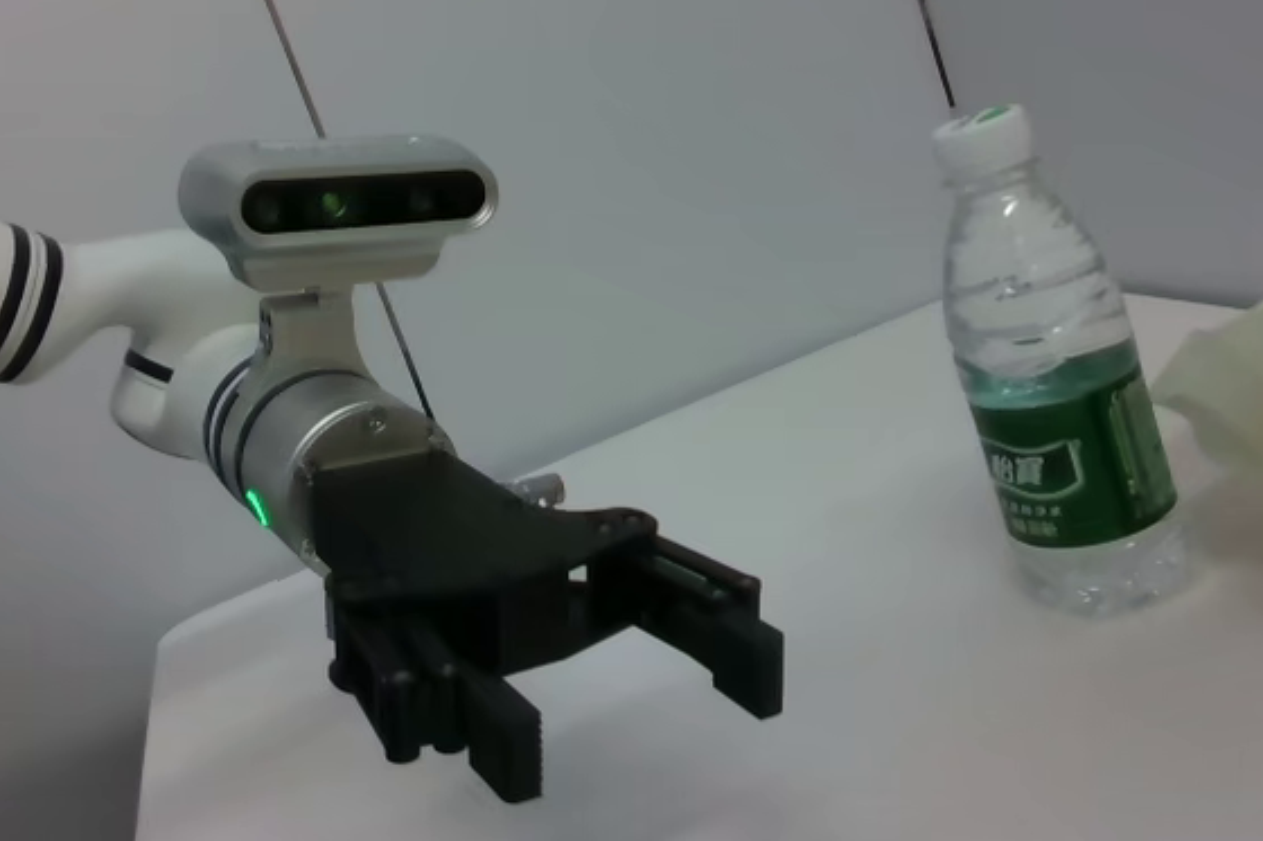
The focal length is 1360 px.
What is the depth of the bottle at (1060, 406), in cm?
48.1
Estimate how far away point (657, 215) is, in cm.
89.4
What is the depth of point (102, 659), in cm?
83.7
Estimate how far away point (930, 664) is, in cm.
49.5
